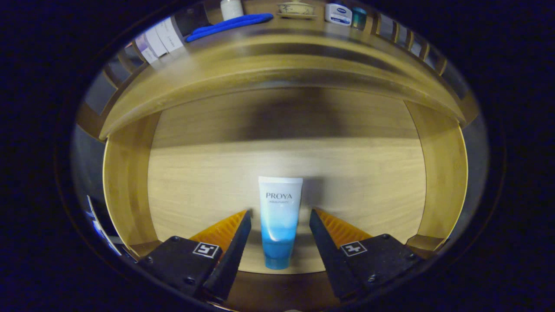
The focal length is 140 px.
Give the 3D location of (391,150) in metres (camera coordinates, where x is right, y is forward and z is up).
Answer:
(0.158, 0.154, 0.013)

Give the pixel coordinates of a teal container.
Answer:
(358,17)

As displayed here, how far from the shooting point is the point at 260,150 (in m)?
0.169

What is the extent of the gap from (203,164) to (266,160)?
89 mm

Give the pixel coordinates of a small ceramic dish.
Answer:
(295, 9)

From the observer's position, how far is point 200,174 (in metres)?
0.168

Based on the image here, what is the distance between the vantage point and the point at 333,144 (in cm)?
16.2

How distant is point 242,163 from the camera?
0.169 m

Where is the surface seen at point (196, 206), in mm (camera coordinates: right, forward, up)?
(-122, 160, -80)

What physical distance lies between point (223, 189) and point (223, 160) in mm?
43

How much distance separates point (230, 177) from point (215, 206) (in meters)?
0.051

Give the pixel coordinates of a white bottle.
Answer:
(231, 8)

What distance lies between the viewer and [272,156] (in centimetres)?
16.8

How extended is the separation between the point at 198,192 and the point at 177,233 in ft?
0.372

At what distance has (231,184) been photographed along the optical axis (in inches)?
6.53

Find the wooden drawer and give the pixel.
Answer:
(130, 190)

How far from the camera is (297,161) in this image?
163 millimetres

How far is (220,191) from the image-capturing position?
165 mm
